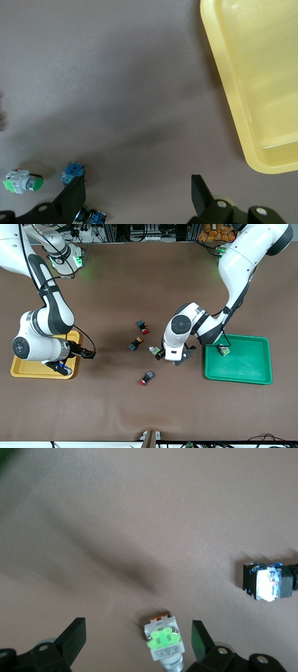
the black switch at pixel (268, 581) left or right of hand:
Right
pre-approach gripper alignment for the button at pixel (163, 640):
Right 2.4 cm; down 2.5 cm
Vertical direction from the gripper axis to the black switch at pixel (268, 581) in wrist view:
Up
